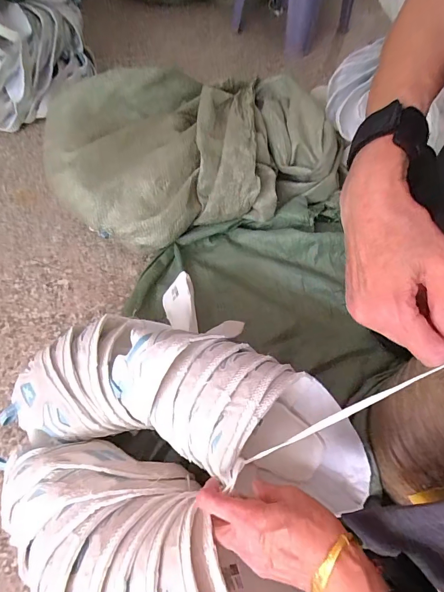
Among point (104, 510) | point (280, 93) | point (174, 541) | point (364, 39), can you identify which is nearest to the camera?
point (174, 541)

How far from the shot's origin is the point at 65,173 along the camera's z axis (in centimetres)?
66.6

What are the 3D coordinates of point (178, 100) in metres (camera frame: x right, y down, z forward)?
(-0.113, -0.508, 0.927)

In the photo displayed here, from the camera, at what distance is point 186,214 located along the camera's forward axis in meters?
0.700

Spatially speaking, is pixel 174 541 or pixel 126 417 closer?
pixel 174 541

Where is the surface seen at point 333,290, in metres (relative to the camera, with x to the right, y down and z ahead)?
(0.227, -0.011, 0.729)

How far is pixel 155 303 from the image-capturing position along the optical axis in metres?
0.699

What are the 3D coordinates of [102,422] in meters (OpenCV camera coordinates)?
(-0.155, 0.164, 0.463)

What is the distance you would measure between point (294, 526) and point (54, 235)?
0.723 metres

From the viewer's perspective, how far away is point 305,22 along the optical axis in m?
1.823

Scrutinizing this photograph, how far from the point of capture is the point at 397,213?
24.5 cm

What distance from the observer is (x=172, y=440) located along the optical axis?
0.442 meters

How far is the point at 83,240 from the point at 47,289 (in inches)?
5.70

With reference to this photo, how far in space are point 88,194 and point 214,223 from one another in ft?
0.847

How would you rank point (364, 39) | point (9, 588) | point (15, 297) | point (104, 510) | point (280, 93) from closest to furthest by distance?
point (104, 510)
point (9, 588)
point (15, 297)
point (280, 93)
point (364, 39)

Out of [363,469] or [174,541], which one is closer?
[174,541]

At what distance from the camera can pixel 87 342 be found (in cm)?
48.7

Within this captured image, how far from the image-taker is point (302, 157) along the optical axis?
814 millimetres

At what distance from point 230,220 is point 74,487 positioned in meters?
0.568

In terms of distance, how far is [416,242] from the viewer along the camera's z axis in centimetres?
23.7

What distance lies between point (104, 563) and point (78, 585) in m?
0.036

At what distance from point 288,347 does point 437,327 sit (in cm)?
40.7
